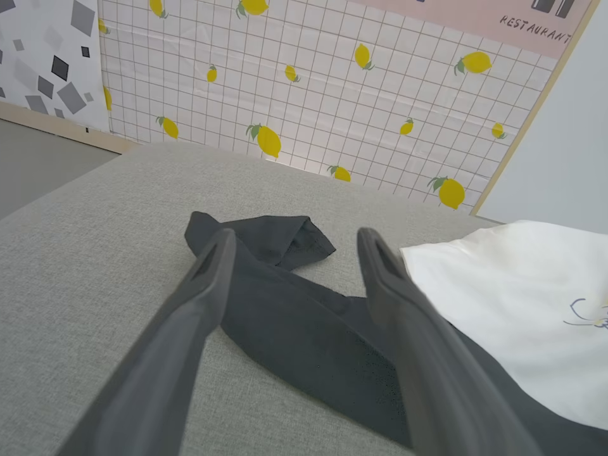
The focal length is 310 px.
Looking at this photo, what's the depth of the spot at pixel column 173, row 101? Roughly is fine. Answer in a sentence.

The camera sees the spot at pixel column 173, row 101 at a depth of 91 centimetres.

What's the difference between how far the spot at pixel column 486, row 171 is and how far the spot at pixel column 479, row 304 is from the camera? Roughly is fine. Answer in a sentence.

The extra depth of the spot at pixel column 486, row 171 over the spot at pixel column 479, row 304 is 62 centimetres.

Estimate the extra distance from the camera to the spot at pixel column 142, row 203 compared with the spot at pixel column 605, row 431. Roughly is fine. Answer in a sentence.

The depth of the spot at pixel column 142, row 203 minus the depth of the spot at pixel column 605, row 431 comes out to 9 centimetres.

